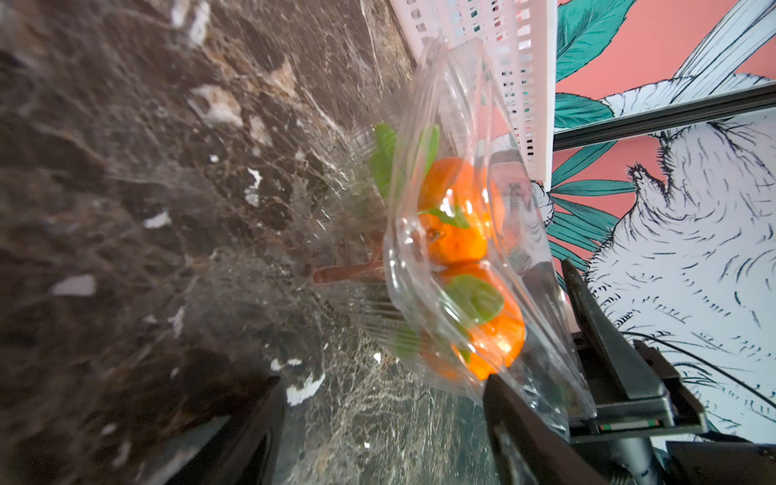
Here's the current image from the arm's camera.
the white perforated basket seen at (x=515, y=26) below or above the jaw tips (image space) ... above
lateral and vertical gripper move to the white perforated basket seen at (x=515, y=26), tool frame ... 9.3 cm right; 12.4 cm up
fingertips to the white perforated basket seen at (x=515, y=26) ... 22.7 cm
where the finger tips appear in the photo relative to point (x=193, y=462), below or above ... above
